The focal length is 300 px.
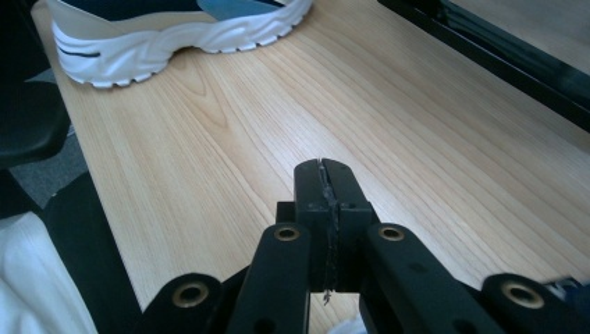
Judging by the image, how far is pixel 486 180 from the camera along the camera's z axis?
18.3 cm

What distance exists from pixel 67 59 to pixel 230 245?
0.653 feet

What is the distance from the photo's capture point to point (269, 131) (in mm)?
217

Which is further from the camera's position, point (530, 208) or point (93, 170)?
point (93, 170)

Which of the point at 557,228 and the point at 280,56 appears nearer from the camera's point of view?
the point at 557,228

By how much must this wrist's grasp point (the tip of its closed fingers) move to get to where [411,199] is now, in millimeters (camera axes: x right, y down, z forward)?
(62, 14, 70)

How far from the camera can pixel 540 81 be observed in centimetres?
20.2

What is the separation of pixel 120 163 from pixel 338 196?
195mm

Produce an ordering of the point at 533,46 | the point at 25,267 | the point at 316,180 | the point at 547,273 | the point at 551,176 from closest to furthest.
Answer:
1. the point at 316,180
2. the point at 547,273
3. the point at 551,176
4. the point at 533,46
5. the point at 25,267

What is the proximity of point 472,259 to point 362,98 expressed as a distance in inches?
4.98

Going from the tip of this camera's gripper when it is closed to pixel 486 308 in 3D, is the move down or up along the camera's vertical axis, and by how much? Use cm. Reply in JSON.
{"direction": "down", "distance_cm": 1.8}

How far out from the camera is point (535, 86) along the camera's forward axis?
0.205m

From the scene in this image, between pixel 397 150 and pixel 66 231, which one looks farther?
pixel 66 231

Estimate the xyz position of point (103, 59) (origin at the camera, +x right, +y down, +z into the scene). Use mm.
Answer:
(-147, -83, 232)

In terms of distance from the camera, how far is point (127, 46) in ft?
0.762

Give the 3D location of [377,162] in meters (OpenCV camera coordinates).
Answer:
(0.054, -0.003, 0.196)

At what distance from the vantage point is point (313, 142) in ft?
0.684

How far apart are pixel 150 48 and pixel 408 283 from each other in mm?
258

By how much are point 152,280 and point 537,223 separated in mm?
222

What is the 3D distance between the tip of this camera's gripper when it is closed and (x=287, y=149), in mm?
98

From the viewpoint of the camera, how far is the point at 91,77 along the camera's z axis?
0.240m

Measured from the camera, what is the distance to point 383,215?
0.179 m

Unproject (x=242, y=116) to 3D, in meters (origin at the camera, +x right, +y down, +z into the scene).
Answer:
(-0.038, -0.037, 0.226)

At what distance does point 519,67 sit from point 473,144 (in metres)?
0.069

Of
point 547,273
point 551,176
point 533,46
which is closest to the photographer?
point 547,273

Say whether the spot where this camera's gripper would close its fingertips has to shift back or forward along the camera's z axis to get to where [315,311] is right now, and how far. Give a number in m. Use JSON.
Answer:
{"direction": "forward", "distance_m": 0.045}

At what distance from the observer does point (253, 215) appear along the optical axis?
0.615ft
